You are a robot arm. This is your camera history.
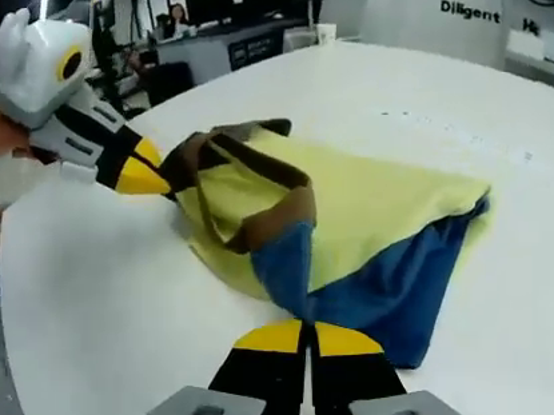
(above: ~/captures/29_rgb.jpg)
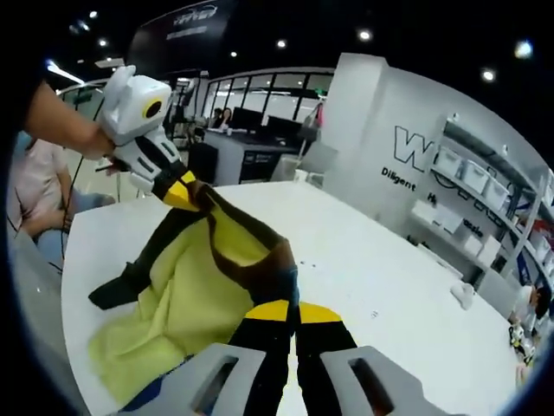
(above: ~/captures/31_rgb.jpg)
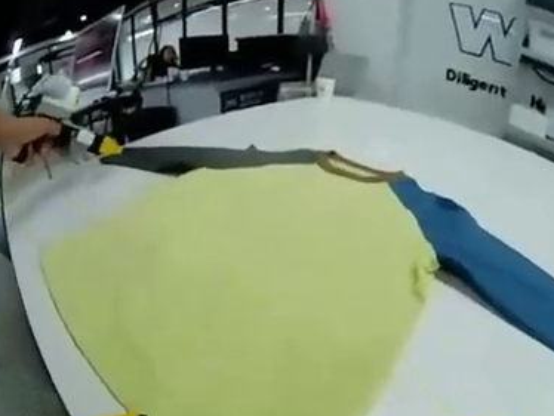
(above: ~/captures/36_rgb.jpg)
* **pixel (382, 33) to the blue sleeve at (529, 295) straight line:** 259 cm
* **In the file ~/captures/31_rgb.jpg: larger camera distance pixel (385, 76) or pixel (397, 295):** pixel (385, 76)
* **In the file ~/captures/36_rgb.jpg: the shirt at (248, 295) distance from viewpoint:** 24 cm
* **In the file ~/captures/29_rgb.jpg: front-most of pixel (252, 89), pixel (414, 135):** pixel (414, 135)
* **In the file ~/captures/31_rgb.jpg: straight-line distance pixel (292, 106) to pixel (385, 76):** 209 cm
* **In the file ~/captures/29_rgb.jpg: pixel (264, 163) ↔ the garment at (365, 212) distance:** 10 cm
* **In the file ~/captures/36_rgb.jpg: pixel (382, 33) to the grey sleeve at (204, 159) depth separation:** 167 cm
